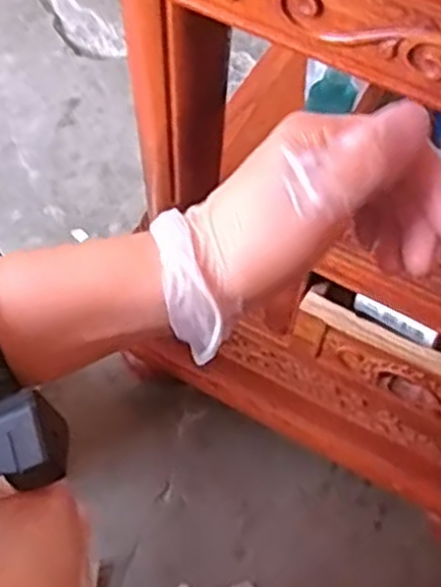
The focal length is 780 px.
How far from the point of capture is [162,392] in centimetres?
95.1

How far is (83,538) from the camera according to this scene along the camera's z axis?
1.065ft

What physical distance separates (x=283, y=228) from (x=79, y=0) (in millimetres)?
1156

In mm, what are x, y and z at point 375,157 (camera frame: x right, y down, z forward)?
(61, -54, 303)

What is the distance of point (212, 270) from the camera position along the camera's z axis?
312 millimetres

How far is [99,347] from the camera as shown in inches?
13.05

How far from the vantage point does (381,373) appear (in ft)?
2.072

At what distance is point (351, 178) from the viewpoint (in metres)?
0.303

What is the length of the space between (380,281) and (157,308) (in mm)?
284

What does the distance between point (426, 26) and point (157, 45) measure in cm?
23.7

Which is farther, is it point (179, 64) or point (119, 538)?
point (119, 538)

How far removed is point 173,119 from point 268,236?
261 millimetres

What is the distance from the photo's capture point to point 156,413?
937 millimetres

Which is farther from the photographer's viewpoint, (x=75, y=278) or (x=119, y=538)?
(x=119, y=538)

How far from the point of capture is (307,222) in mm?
306

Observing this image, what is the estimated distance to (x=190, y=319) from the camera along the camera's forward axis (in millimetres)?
318

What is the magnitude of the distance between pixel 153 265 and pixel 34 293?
4.8cm

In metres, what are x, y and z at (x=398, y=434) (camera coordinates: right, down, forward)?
(0.175, 0.136, 0.775)

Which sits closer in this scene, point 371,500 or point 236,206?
point 236,206

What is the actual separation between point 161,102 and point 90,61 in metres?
0.725

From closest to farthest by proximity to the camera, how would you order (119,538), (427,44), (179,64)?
1. (427,44)
2. (179,64)
3. (119,538)

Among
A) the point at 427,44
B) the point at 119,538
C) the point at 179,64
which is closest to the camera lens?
the point at 427,44

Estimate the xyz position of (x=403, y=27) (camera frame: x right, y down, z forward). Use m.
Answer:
(0.074, -0.108, 0.304)
